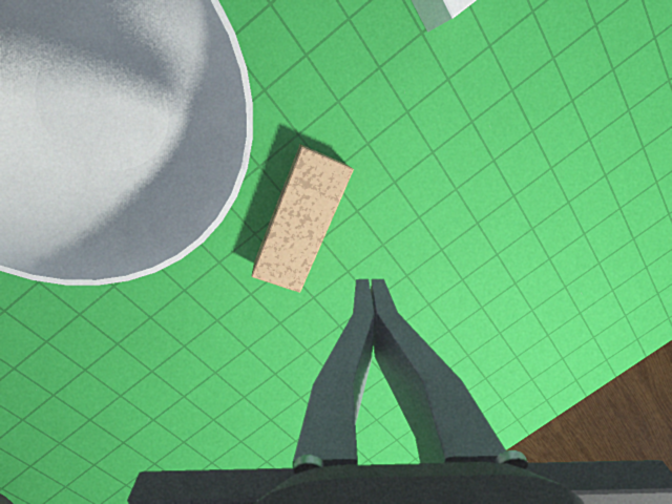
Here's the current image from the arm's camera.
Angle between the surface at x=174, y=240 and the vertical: 22°
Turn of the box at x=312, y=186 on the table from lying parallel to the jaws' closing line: 65°
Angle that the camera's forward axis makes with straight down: 21°
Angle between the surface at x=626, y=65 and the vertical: 90°
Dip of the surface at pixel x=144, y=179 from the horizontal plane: 9°
